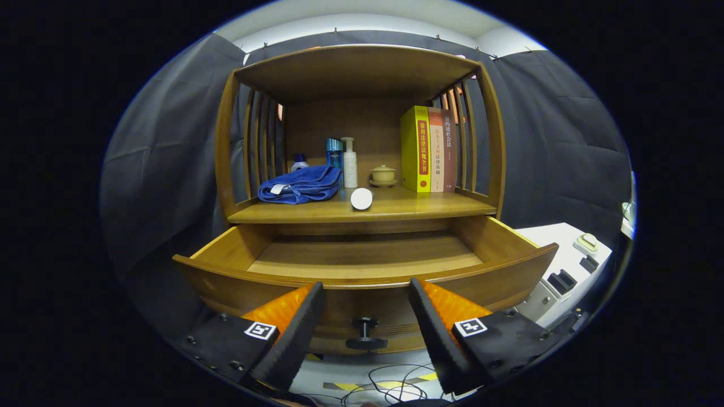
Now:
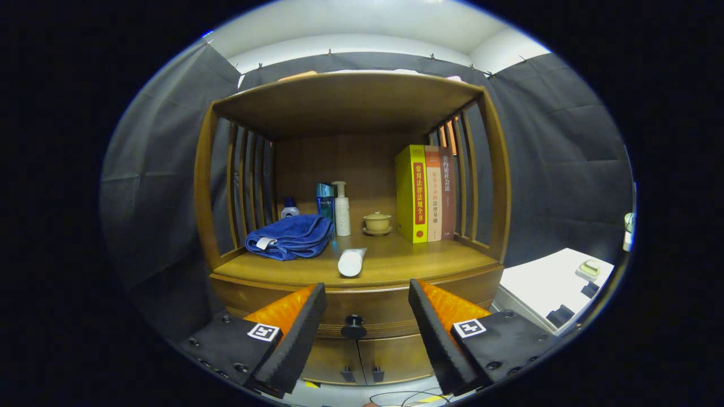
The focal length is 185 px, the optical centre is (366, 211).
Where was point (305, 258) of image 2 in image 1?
[317, 201]
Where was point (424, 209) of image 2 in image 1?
[427, 161]
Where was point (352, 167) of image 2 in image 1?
[360, 127]
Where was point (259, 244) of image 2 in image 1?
[273, 190]
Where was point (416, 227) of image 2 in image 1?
[420, 177]
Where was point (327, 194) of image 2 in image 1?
[336, 148]
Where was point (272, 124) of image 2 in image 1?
[286, 87]
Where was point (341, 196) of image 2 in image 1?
[350, 151]
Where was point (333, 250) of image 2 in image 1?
[342, 196]
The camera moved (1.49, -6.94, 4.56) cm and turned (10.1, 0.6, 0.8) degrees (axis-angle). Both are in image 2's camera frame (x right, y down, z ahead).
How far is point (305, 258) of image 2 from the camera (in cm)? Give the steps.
In image 1: (317, 201)
Lens distortion: too large to triangulate
Depth ≈ 39.7 cm
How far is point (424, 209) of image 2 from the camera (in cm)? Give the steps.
In image 1: (427, 161)
Lens distortion: too large to triangulate
Depth ≈ 47.8 cm
